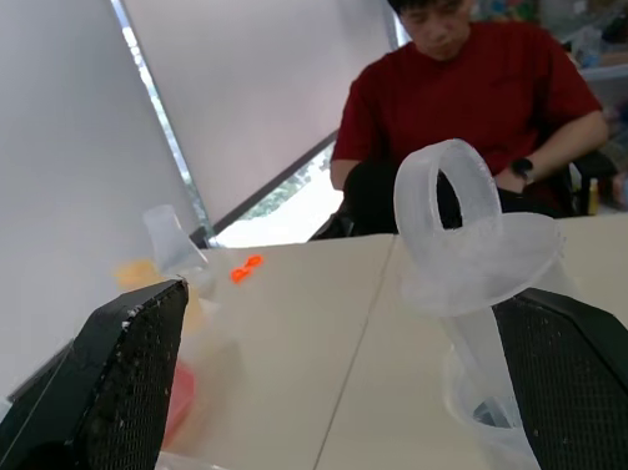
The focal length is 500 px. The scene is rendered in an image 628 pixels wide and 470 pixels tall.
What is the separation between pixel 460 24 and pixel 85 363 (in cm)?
114.9

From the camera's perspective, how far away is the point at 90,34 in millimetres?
861

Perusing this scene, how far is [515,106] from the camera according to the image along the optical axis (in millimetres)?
1108

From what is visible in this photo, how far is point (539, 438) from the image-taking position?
0.274ft

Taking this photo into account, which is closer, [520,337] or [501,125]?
[520,337]

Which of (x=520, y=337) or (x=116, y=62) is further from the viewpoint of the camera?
(x=116, y=62)

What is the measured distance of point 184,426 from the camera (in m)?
0.478

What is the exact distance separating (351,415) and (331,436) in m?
0.028

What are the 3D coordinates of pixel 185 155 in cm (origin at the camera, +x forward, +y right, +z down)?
(100.7, -26.2, -16.3)

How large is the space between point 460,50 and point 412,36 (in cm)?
11.5

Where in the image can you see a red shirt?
(462, 96)

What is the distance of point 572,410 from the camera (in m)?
0.074

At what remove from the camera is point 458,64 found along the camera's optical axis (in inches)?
44.77

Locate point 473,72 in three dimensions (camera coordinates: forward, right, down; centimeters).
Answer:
(112.5, 35.5, -36.1)

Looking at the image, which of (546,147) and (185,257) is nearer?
(185,257)

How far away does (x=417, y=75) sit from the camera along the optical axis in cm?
118.1

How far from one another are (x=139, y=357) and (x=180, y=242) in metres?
0.711

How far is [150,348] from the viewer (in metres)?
0.078
